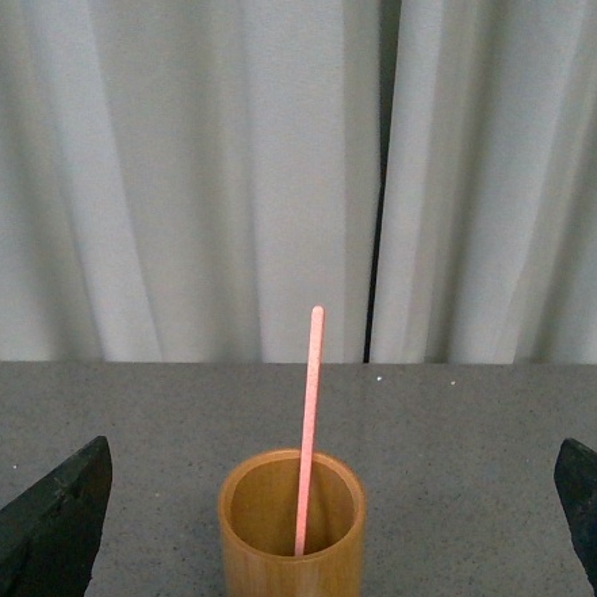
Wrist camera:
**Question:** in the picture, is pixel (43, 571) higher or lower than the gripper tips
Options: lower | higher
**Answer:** lower

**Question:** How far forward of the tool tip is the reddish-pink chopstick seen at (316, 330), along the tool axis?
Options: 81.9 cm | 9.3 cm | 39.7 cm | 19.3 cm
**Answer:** 19.3 cm

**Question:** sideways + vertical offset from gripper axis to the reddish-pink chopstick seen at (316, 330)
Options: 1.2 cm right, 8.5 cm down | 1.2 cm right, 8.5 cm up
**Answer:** 1.2 cm right, 8.5 cm down

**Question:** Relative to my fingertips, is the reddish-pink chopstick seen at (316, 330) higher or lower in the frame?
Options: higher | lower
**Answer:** higher

